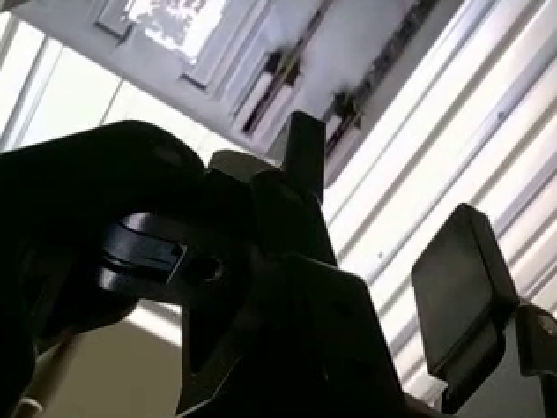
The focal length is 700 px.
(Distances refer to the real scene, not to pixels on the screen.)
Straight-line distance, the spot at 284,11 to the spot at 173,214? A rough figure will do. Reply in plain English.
The real-world distance between the spot at 284,11 and the spot at 173,214 is approximately 0.23 meters.
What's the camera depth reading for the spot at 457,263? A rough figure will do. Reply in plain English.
The distance from the camera to the spot at 457,263 is 0.14 meters.
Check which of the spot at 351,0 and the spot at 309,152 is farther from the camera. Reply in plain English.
Of the spot at 351,0 and the spot at 309,152, the more distant from the viewpoint is the spot at 351,0.
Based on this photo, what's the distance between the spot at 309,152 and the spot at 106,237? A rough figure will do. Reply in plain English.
The spot at 106,237 lies at a distance from the spot at 309,152 of about 0.05 meters.
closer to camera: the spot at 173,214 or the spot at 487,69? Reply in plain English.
Of the spot at 173,214 and the spot at 487,69, the one in front from the camera's view is the spot at 173,214.
